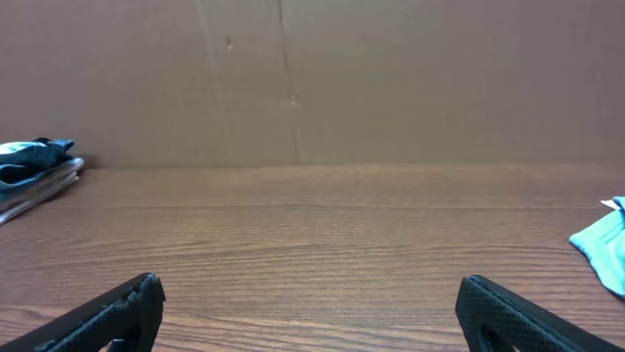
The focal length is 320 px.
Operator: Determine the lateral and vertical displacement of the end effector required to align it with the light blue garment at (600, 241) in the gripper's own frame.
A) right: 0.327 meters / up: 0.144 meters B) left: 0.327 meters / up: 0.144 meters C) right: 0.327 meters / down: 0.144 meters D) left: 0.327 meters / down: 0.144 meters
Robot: C)
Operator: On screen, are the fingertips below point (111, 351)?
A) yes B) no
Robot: B)
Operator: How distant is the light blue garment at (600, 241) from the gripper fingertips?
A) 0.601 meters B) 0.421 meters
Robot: B)
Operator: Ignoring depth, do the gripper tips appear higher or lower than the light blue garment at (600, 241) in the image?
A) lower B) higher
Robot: A)
